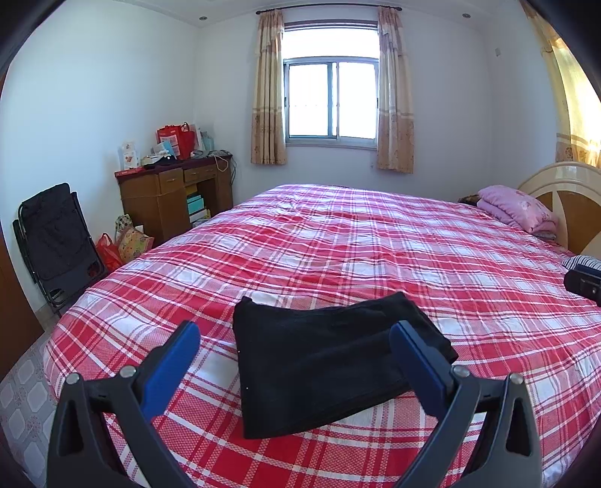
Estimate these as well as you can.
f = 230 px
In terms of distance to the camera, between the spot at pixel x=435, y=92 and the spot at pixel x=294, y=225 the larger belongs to the spot at pixel x=435, y=92.
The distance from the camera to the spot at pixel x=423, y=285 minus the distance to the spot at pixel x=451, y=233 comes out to -11.4 inches.
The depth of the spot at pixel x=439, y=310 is 13.7 inches.
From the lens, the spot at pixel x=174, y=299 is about 13.7 inches away.
